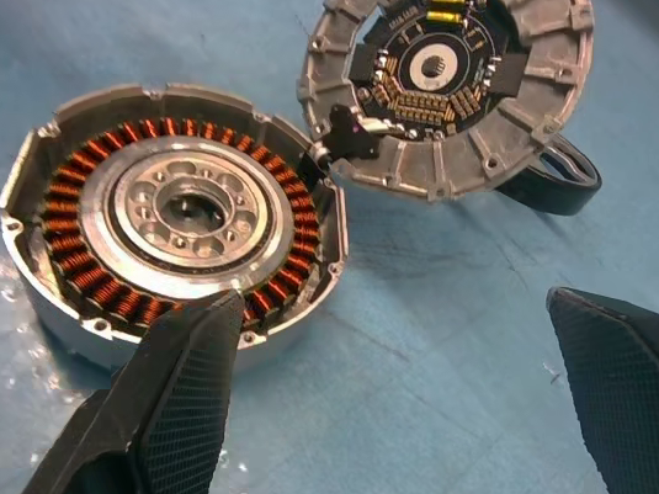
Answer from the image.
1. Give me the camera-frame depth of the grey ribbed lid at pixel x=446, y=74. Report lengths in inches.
6.1 inches
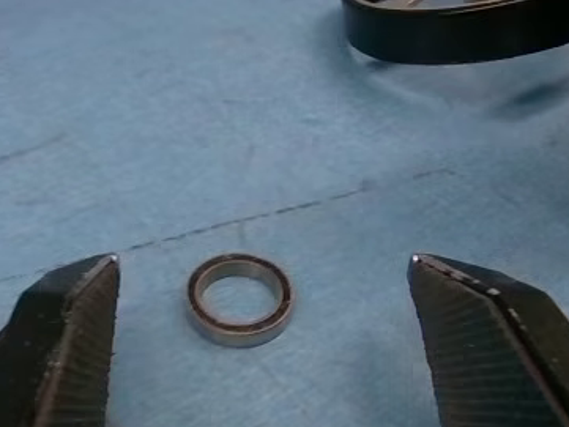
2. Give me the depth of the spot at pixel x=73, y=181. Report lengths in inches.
5.7 inches
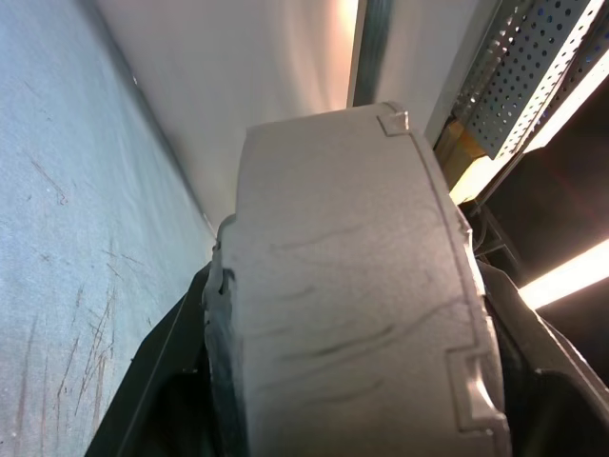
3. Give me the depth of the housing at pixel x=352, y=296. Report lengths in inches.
2.4 inches
